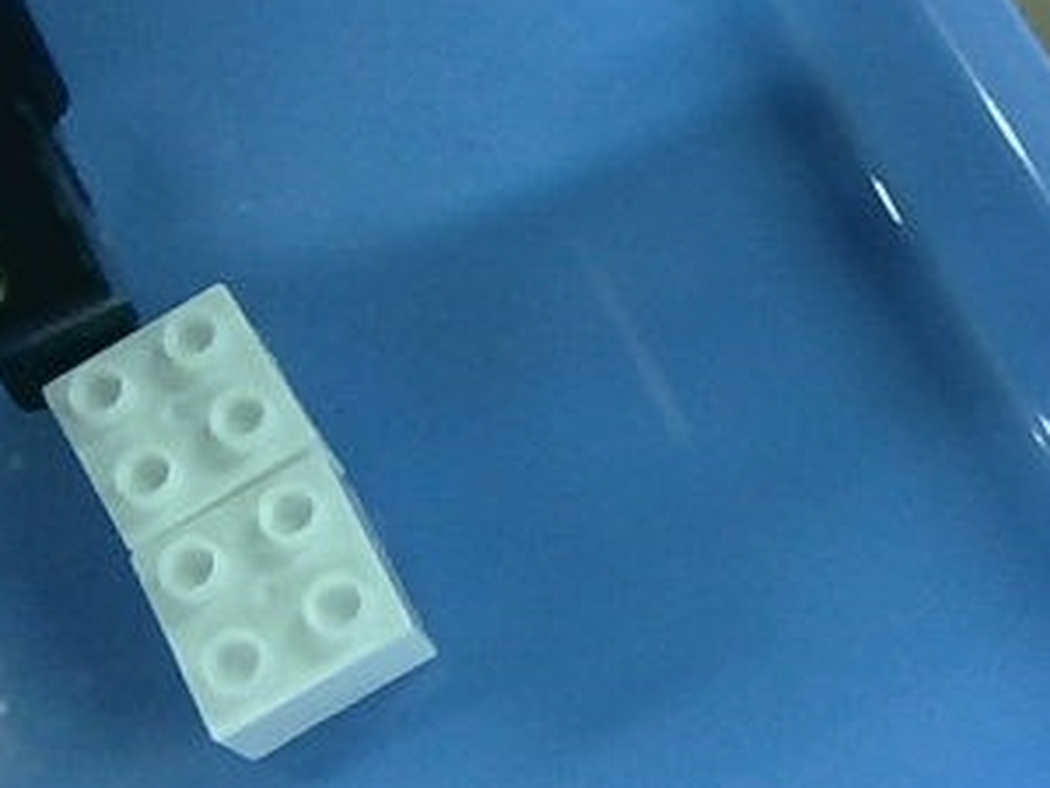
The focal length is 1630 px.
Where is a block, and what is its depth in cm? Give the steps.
Position in the image: (281, 607)
Edges: (220, 501), (332, 711)
Size in pixels = √((332 − 220)² + (711 − 501)²) = 238 px
Physical size ≈ 3.6 cm
Distance = focal length × physical size / size in pixels = 1630 × 3.6 / 238 = 24.7 cm
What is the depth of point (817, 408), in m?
0.268
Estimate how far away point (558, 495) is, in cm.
26.5
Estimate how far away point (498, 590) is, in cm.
25.9
